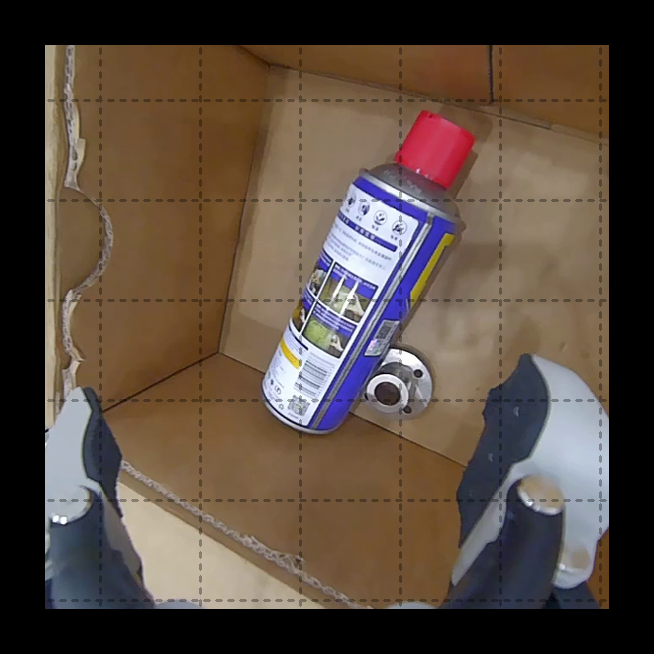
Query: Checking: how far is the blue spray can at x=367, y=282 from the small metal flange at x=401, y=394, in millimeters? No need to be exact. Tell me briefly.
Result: 97 mm
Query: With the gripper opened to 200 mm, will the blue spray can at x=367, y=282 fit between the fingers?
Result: yep
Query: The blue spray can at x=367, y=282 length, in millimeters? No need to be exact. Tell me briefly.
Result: Somewhere around 196 mm.
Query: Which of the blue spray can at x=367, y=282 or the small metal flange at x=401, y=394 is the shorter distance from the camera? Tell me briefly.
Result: The blue spray can, by the look of it.
